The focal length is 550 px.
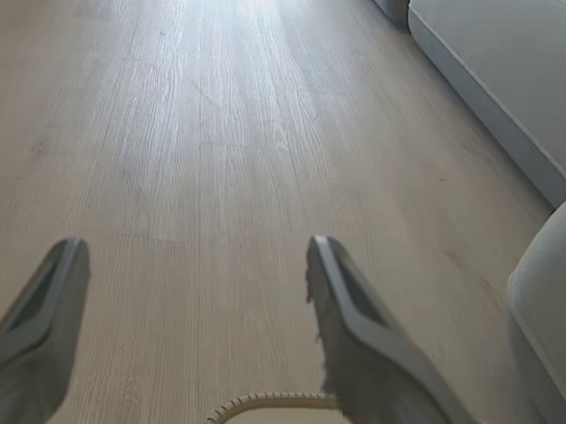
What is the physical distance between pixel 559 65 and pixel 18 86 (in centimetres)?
108.2

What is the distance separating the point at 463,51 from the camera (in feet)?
4.591

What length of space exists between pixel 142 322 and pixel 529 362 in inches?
18.30

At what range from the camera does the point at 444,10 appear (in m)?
1.514

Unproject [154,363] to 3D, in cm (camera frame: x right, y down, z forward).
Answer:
(-15.7, 18.5, 65.6)

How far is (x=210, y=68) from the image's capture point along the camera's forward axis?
1.380m

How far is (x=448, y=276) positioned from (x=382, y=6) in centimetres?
135.2

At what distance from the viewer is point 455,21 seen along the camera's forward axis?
1.450 metres

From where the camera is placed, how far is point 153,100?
1.182 meters

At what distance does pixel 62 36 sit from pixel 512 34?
108.5cm

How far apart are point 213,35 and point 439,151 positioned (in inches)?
29.01

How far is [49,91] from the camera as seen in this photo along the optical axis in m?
1.126

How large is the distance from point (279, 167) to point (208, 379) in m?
0.503

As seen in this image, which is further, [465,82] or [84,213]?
[465,82]

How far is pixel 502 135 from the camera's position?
1.247 m

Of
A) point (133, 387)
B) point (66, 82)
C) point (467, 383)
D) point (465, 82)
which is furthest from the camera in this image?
point (465, 82)

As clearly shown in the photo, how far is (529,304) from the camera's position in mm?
670

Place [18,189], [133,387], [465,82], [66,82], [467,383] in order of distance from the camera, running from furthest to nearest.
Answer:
[465,82]
[66,82]
[18,189]
[467,383]
[133,387]

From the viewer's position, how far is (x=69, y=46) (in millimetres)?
1322

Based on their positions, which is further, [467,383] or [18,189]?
[18,189]

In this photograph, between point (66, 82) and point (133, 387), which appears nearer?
point (133, 387)

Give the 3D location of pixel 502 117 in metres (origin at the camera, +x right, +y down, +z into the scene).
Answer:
(0.468, -0.206, 1.238)

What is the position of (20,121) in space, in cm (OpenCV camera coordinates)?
(-51.3, -17.6, 100.9)
